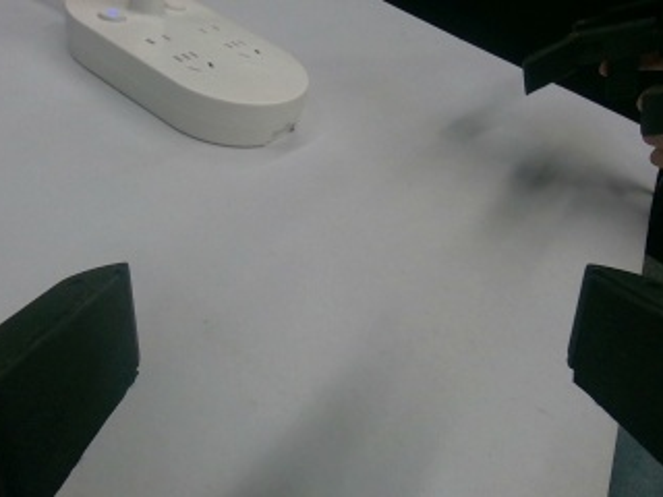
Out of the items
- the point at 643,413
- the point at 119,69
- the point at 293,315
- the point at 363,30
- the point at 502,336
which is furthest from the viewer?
the point at 363,30

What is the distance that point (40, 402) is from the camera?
0.060 m

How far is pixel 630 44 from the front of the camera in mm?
291

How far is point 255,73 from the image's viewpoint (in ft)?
0.913

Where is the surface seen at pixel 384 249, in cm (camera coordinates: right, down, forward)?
(2.8, 0.1, 24.6)

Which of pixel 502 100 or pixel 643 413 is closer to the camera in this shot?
pixel 643 413

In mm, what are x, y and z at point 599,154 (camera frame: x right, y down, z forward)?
(244, -86, 418)

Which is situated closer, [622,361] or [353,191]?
[622,361]

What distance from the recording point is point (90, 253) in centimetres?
19.0

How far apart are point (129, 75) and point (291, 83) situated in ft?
0.319

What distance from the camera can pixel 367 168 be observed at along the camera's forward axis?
0.295 meters

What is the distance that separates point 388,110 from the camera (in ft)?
1.187

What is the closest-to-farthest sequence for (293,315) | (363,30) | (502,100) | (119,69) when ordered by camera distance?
(293,315), (119,69), (502,100), (363,30)

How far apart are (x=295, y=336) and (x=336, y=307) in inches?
1.06

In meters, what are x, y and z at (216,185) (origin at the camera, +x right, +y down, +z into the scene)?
(-0.063, -0.035, 0.243)

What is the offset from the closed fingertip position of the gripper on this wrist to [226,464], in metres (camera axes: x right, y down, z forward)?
(-0.040, 0.065, 0.035)

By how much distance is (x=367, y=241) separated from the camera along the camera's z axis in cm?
24.7

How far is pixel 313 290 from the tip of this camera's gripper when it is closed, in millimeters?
100

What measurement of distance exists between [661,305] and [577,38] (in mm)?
300

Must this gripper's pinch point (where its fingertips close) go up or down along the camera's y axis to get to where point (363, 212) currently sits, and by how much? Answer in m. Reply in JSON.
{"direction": "up", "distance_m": 0.029}

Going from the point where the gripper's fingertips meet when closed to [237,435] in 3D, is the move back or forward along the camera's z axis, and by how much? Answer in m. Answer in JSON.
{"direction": "forward", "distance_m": 0.043}

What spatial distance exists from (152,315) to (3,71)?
0.199 meters

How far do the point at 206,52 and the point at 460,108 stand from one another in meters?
0.230

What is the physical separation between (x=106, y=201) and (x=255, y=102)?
0.098 m

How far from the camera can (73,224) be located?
0.648 feet

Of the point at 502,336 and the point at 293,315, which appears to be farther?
the point at 502,336

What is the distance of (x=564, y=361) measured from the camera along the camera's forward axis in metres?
0.228
